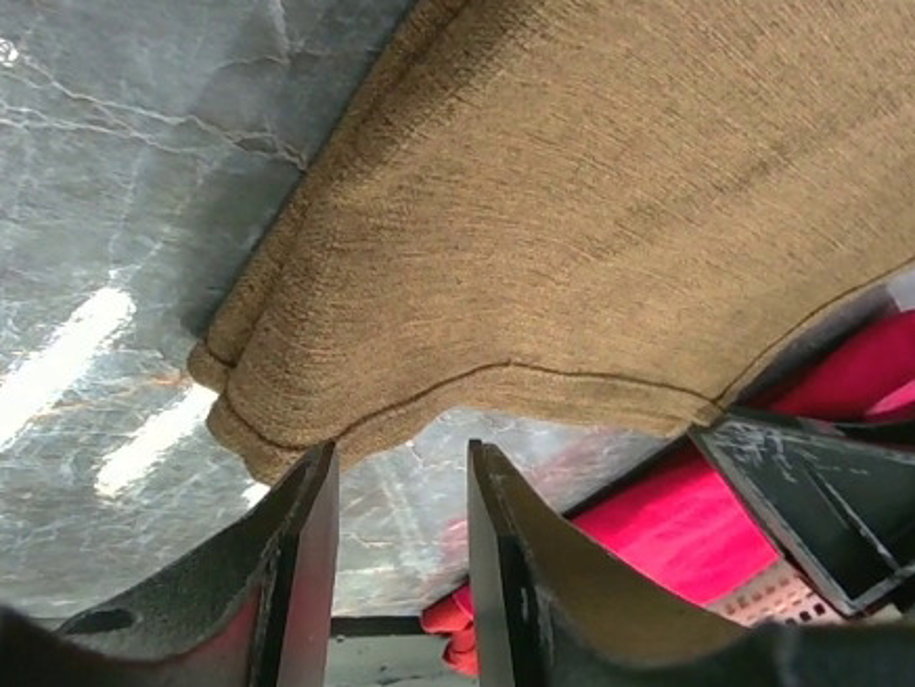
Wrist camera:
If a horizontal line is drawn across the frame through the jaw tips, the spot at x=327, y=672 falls below it.
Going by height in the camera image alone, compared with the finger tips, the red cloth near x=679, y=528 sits lower.
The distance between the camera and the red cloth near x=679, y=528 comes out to 39.8 centimetres.
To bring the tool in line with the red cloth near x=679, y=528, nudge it right.
